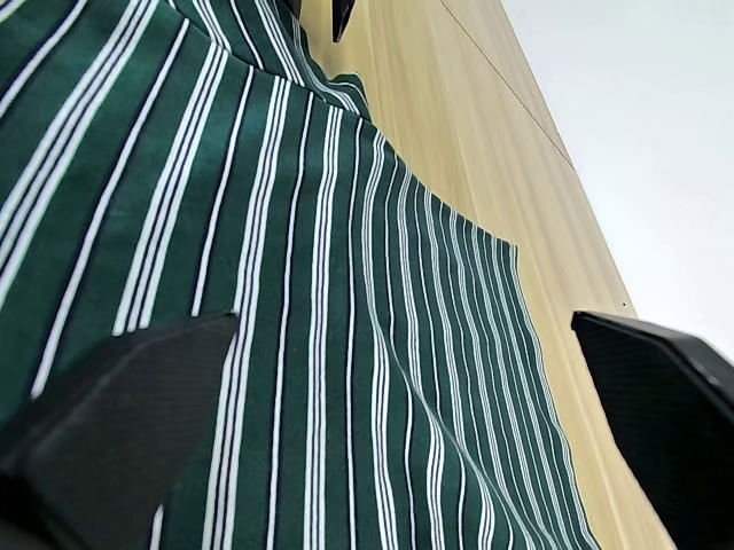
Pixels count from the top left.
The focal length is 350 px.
- Is the gap between the camera and the surface at [85, 186] smaller than 0.24 m?
A) No
B) Yes
- B)
- In three-dimensional space, how far apart are the surface at [85, 186] and the surface at [384, 75]?
A) 0.304 m
B) 0.215 m
C) 0.152 m
- A)
- Guess how far the surface at [384, 75] is from the lens.
A) 1.073 m
B) 0.608 m
C) 0.345 m
- C)
- Compared with the surface at [116, 134], is the surface at [204, 147] farther from the camera?
A) Yes
B) No
- A)
- the depth at the surface at [559, 156]?
A) 0.343 m
B) 0.737 m
- B)
- Calculate the distance from the surface at [116, 134] to the surface at [99, 30].
A) 0.084 m
B) 0.036 m
C) 0.055 m
D) 0.023 m
- C)
